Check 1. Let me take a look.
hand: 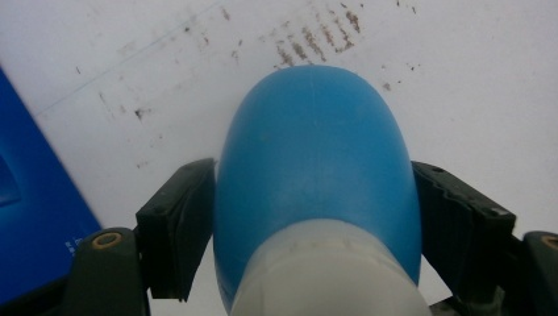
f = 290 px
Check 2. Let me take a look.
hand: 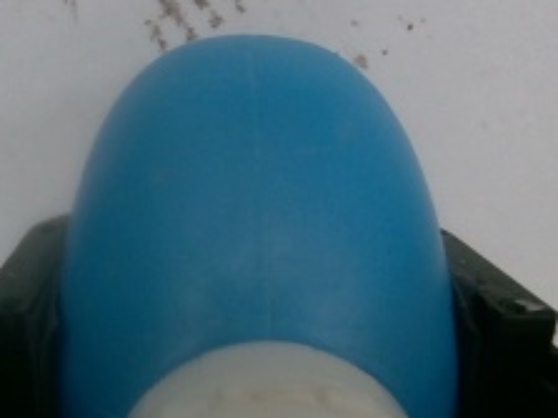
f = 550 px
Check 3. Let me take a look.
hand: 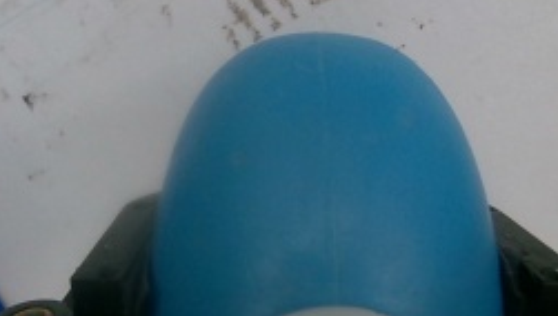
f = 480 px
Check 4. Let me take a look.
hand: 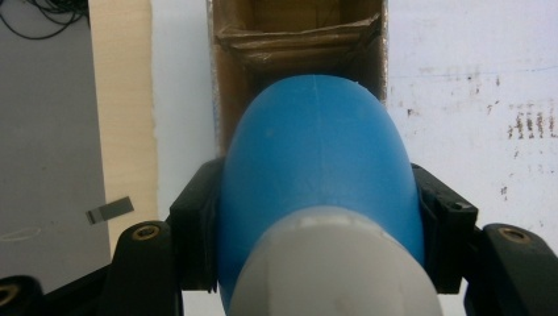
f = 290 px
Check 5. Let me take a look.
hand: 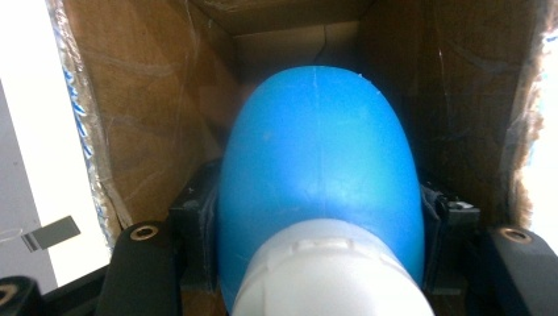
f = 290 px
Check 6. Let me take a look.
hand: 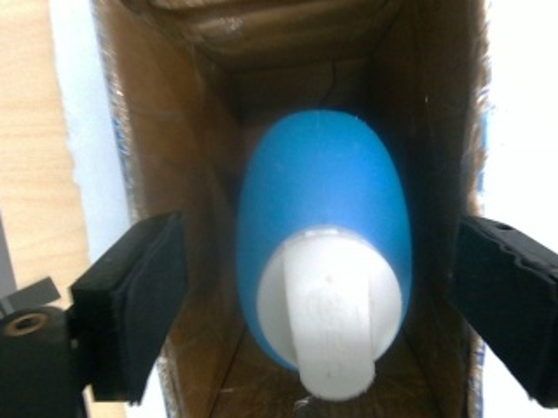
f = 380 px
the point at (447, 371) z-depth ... 126 millimeters
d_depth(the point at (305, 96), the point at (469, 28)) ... 161 millimeters
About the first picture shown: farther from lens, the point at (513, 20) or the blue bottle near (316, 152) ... the point at (513, 20)
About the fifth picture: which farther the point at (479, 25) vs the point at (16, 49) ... the point at (16, 49)
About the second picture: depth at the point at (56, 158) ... 214 millimeters
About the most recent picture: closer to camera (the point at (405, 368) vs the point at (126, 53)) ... the point at (126, 53)
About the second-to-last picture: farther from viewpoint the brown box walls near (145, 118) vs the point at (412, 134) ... the point at (412, 134)
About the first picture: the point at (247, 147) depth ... 83 millimeters
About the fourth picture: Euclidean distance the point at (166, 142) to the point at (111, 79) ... 111 millimeters
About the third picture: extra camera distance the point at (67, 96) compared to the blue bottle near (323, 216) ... 188 millimeters
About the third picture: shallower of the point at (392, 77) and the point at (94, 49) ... the point at (392, 77)
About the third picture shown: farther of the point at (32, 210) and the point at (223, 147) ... the point at (32, 210)
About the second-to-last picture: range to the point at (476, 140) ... 76 millimeters
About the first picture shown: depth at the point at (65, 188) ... 227 millimeters
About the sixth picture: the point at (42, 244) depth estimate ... 316 millimeters
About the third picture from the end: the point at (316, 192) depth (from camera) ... 71 millimeters
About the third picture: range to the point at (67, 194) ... 268 millimeters
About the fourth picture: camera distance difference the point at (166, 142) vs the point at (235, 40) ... 165 millimeters
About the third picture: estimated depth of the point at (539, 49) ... 267 millimeters
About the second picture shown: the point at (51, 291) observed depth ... 78 millimeters
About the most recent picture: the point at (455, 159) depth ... 111 millimeters
